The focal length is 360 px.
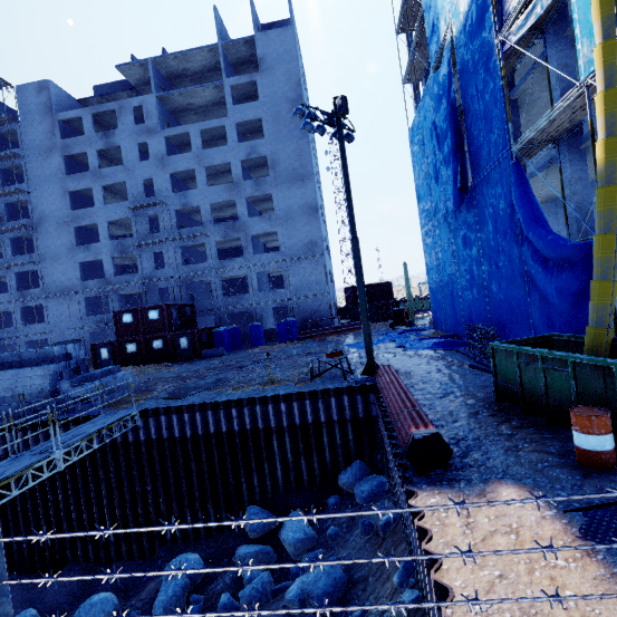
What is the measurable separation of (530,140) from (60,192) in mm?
46005

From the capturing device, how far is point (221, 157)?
3856 centimetres

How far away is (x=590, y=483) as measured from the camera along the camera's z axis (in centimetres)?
542

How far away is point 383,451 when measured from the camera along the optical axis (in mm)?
12522

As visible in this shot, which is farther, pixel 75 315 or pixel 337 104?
pixel 75 315

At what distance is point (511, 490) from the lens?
18.0 ft

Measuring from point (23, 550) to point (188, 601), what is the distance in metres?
9.27

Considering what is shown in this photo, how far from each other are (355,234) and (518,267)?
20.9ft

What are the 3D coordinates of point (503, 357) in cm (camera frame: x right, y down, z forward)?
(495, 125, 898)

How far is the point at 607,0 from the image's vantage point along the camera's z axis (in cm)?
737

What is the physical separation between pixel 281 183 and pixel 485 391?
106ft

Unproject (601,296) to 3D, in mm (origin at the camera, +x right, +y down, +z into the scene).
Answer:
(6235, -256, 7513)

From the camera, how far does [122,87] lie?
158 feet

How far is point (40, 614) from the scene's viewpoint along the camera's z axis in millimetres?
13529

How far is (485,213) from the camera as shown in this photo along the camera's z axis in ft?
52.3

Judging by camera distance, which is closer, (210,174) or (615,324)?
(615,324)

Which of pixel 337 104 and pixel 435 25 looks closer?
pixel 337 104

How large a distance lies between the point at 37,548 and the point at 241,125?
130 feet

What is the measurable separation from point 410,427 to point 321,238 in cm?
3235

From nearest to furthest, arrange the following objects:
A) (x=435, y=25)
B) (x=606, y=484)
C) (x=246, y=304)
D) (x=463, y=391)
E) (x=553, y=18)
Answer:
(x=606, y=484) → (x=463, y=391) → (x=553, y=18) → (x=435, y=25) → (x=246, y=304)

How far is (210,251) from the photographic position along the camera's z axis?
3865 centimetres

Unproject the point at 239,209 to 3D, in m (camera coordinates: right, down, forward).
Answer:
(-7.39, -10.62, 38.46)

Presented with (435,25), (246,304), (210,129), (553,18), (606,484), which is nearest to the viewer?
(606,484)
